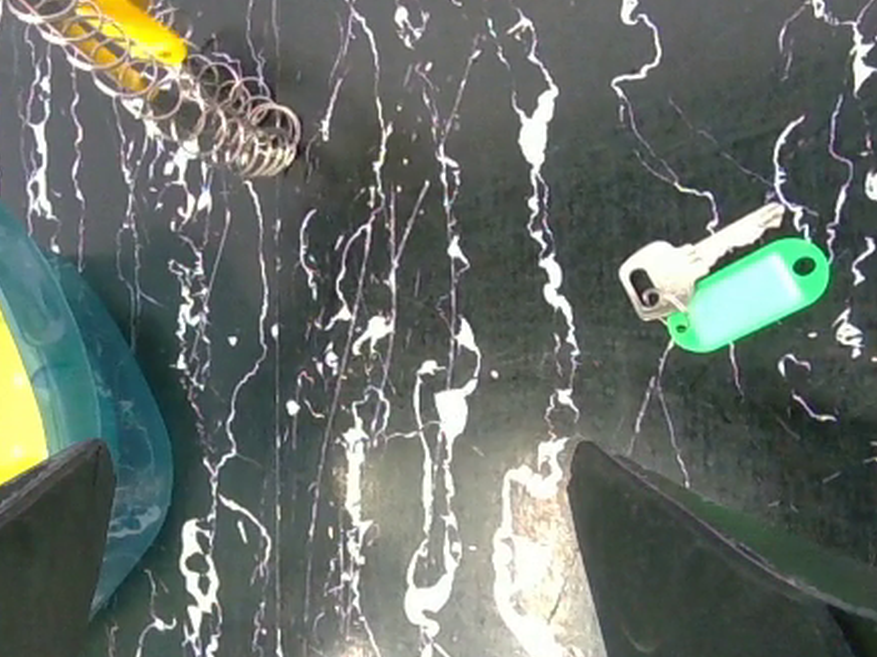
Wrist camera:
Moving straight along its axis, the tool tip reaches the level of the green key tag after 9 cm.
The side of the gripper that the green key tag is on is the right.
